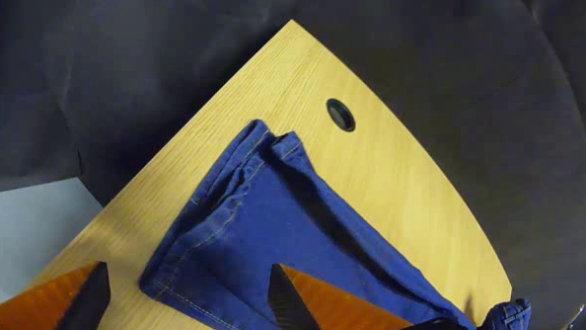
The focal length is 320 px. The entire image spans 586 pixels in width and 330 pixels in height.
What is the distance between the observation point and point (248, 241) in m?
0.245

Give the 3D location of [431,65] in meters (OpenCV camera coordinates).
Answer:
(0.234, -0.166, 0.452)

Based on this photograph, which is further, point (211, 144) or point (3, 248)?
point (3, 248)

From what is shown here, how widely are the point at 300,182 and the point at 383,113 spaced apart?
1.015 ft

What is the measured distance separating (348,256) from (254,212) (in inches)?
4.85

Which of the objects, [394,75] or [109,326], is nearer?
[109,326]

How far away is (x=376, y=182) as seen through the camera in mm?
429

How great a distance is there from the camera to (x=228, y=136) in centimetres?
29.1

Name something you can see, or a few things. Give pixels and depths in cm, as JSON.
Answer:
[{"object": "jeans", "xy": [271, 223], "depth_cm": 27.0}]

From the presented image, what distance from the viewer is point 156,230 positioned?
207 millimetres

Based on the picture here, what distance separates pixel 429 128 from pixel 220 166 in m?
0.445

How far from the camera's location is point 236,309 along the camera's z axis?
8.56 inches

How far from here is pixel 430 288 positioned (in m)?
0.391

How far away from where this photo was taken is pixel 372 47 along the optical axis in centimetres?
47.8

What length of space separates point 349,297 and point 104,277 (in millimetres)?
113

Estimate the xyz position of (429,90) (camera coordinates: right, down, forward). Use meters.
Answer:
(0.242, -0.132, 0.492)

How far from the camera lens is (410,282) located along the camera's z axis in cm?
35.9

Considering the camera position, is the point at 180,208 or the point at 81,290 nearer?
the point at 81,290
